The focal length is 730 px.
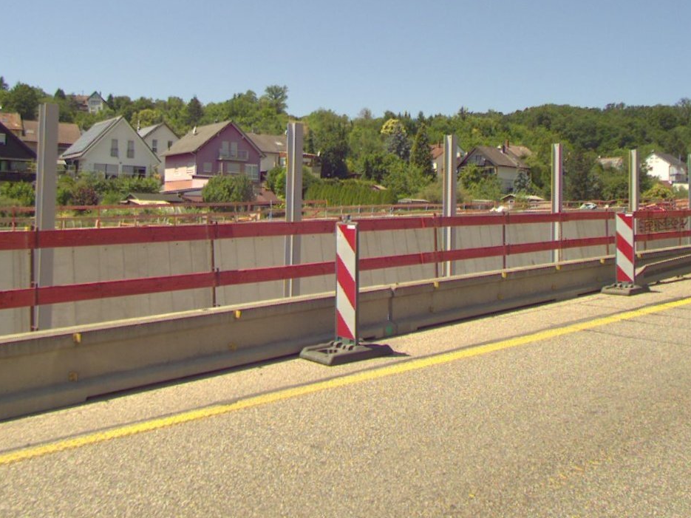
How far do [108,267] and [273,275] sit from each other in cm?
2796

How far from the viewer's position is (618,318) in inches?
359

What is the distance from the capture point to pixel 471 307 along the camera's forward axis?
29.5ft

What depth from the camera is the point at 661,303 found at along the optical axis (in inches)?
410

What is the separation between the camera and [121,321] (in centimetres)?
3421

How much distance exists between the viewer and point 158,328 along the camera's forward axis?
3552cm

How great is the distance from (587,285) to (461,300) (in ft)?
10.7

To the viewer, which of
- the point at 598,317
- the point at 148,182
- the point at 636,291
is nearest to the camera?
the point at 598,317

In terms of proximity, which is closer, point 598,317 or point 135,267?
point 598,317

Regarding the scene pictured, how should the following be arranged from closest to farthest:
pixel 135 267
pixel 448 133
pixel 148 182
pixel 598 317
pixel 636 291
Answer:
pixel 598 317
pixel 636 291
pixel 448 133
pixel 135 267
pixel 148 182

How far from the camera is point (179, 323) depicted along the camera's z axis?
3646cm

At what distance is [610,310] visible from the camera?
968 centimetres

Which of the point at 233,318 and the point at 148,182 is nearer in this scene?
the point at 233,318

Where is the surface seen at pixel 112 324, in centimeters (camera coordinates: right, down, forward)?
(-1096, 297, 3386)

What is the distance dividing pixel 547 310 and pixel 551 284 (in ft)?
3.62

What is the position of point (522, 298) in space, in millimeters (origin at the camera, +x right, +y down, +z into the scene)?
(2264, 476, 9949)

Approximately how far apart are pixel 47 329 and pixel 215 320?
29.5ft

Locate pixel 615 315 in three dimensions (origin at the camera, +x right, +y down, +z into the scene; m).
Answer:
(3.23, 0.63, 9.37)

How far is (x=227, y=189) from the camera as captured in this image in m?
63.3

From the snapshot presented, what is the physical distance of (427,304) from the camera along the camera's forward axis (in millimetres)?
8450

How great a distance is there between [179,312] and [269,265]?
29.5m

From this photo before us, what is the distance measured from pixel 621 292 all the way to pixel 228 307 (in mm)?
29183

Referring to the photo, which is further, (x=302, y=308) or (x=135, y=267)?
(x=302, y=308)
